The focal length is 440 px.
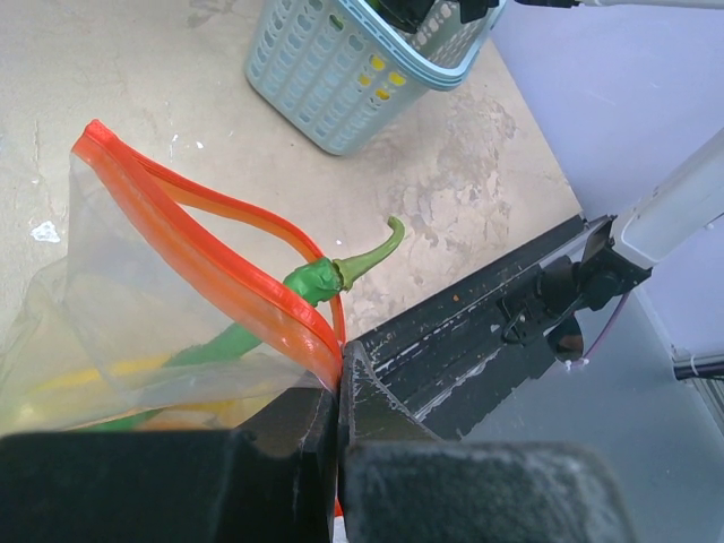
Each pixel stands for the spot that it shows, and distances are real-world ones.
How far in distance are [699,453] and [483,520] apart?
3.061 ft

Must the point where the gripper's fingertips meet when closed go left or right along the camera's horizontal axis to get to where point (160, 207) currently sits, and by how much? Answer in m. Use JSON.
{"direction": "left", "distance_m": 0.056}

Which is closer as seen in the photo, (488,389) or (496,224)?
(488,389)

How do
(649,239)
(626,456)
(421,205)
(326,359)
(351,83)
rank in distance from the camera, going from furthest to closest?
(626,456)
(421,205)
(649,239)
(351,83)
(326,359)

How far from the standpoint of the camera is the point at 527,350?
1.861 ft

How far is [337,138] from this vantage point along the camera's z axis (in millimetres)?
462

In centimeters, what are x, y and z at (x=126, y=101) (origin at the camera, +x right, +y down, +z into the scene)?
(-21.5, -15.5, 38.7)

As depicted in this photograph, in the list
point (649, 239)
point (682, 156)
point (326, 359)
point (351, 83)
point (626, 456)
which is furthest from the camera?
point (682, 156)

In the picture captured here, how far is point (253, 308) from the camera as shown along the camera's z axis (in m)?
0.122

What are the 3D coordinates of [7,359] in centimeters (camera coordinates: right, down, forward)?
(-23.7, 5.5, 28.6)

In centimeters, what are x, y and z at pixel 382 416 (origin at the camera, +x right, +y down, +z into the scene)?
(0.3, 2.7, 8.3)

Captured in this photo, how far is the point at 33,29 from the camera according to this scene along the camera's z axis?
363 mm

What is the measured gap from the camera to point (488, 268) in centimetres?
59.2

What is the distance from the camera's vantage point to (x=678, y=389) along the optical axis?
75.5cm

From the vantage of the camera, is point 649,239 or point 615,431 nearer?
point 649,239

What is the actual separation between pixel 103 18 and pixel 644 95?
0.755 m

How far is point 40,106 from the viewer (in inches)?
13.66

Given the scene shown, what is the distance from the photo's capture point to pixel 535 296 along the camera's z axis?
599 mm

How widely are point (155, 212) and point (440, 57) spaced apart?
49.7cm

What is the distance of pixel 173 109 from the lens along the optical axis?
1.346 ft

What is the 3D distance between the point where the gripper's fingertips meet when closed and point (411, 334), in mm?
340

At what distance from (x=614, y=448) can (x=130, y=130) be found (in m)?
0.698

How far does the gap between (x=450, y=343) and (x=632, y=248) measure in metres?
0.228

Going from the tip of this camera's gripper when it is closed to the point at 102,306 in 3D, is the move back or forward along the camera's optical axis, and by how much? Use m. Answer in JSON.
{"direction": "forward", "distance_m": 0.147}

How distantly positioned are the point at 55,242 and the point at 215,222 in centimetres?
12.3

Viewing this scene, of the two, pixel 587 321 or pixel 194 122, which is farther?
pixel 587 321

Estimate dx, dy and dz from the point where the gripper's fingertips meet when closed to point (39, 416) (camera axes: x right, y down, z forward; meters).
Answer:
(-0.195, 0.063, 0.121)
